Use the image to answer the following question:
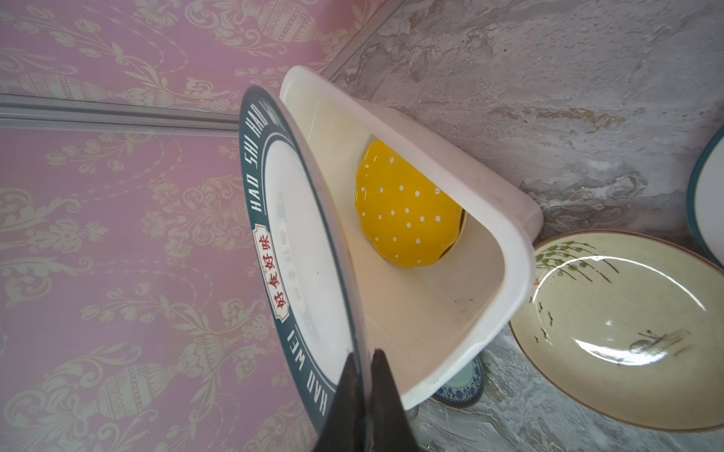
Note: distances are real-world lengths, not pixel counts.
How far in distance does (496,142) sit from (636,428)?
0.322 m

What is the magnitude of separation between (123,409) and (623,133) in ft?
2.673

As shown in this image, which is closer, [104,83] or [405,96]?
[405,96]

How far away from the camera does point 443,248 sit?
34.6 centimetres

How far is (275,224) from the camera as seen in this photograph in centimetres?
18.9

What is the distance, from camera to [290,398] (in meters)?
0.653

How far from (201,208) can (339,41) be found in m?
0.453

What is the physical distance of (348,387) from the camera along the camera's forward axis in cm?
7.4

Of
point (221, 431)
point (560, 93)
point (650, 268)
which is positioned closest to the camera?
point (650, 268)

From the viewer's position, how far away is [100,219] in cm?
47.5

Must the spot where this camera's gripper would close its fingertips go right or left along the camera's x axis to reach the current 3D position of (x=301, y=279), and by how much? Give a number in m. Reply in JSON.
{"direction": "left", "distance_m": 0.044}

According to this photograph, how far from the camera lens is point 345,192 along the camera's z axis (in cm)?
46.6

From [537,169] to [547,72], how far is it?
0.311 feet

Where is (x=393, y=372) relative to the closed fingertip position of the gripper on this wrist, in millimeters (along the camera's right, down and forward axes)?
(32, 102, 179)

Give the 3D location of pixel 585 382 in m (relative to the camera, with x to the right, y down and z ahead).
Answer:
(0.239, 0.164, 0.275)

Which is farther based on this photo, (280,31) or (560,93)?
(280,31)

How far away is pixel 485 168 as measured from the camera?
1.046 feet

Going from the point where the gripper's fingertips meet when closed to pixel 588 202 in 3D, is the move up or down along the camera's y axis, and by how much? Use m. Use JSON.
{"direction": "up", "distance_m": 0.068}

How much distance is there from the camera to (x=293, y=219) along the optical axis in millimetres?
165

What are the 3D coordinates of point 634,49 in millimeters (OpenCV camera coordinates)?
(239, -142, 225)

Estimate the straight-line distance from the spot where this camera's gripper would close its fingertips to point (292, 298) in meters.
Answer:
0.115

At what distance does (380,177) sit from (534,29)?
24.5 cm

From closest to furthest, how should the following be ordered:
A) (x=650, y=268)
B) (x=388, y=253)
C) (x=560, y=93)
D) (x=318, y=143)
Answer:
1. (x=650, y=268)
2. (x=560, y=93)
3. (x=318, y=143)
4. (x=388, y=253)

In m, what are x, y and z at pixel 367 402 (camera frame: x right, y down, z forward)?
(0.001, 0.049, 0.073)

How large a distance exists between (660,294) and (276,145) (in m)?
0.347

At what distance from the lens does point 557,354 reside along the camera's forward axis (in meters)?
0.294

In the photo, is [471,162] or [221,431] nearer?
[471,162]
